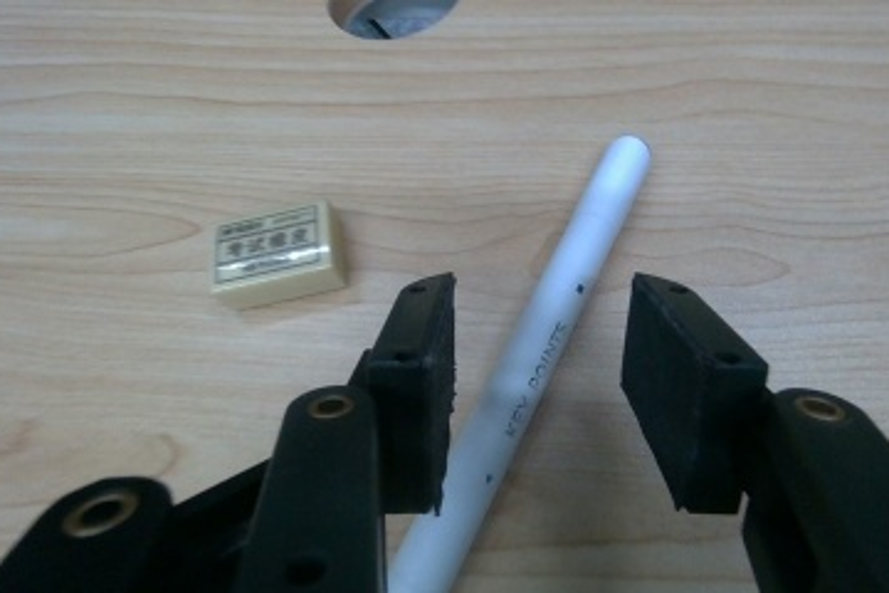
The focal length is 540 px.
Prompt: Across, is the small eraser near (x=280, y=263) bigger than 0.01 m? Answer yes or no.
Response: yes

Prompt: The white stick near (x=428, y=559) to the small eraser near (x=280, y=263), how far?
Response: A string stretched from the white stick near (x=428, y=559) to the small eraser near (x=280, y=263) would measure 0.079 m.

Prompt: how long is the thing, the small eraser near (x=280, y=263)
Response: At its longest, the small eraser near (x=280, y=263) measures roughly 0.033 m.

